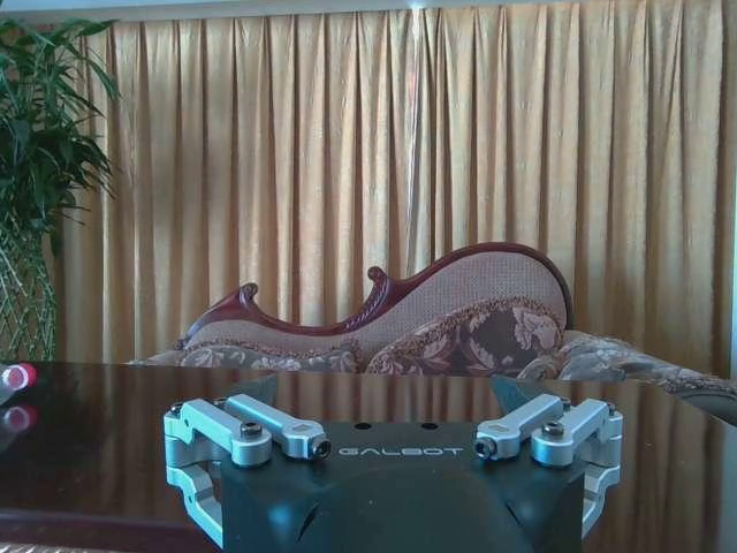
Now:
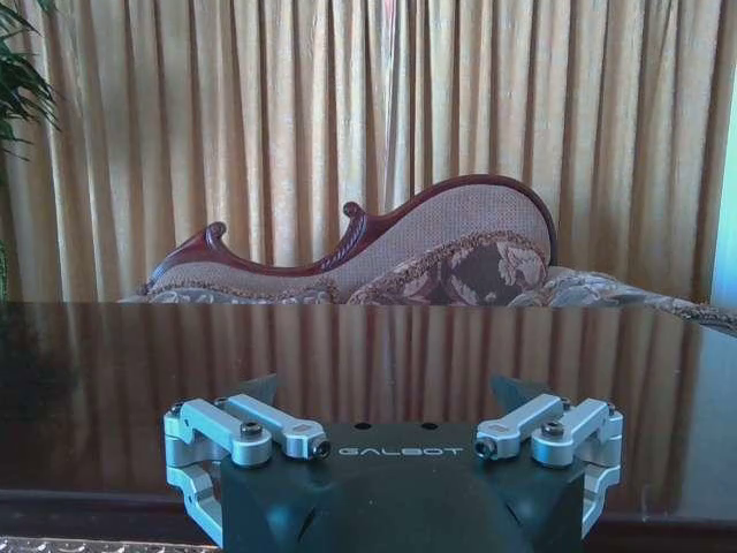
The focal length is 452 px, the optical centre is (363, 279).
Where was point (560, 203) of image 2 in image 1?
[575, 268]
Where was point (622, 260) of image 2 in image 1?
[639, 323]
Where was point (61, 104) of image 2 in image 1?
[116, 173]
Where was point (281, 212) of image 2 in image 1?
[309, 273]
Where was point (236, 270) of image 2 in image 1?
[266, 328]
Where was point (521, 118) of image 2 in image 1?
[535, 188]
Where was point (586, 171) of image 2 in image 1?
[600, 237]
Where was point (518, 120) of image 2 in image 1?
[533, 190]
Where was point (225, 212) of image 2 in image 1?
[256, 272]
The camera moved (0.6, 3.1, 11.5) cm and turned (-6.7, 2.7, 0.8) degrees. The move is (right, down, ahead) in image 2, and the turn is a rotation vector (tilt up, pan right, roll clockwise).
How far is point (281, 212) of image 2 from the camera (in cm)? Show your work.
In image 1: (309, 273)
Lens distortion: small
Without the rotation = (309, 273) rotated by (6.7, -2.7, -0.8) degrees = (286, 220)
Parallax in y = 220 − 212 = 8 px, too small to triangulate
Estimated depth ≈ 234.4 cm
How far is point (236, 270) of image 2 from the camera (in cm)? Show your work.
In image 1: (266, 328)
Lens distortion: small
Without the rotation = (266, 328) rotated by (6.7, -2.7, -0.8) degrees = (244, 277)
Parallax in x = 244 − 236 = 8 px, too small to triangulate
Estimated depth ≈ 183.0 cm
